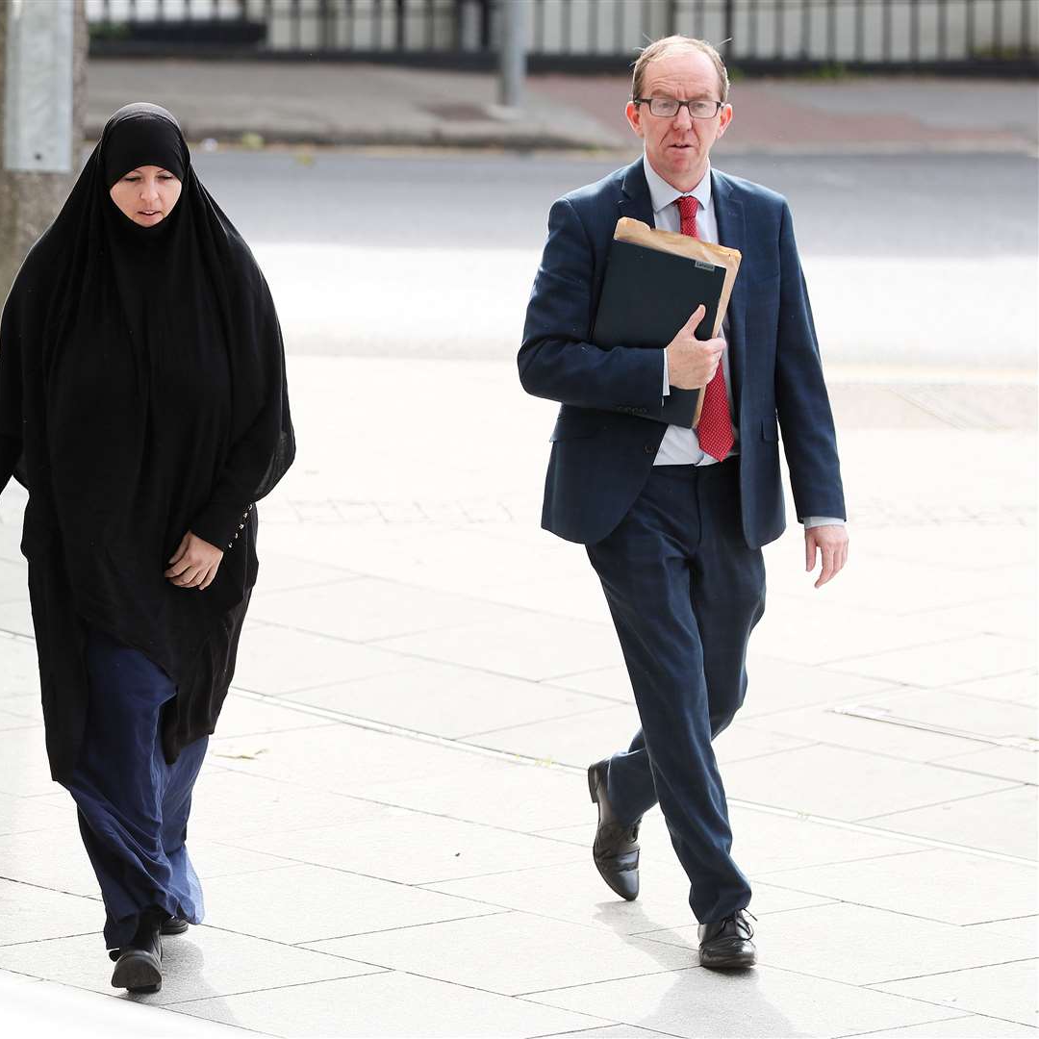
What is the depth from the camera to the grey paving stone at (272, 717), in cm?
1176.6
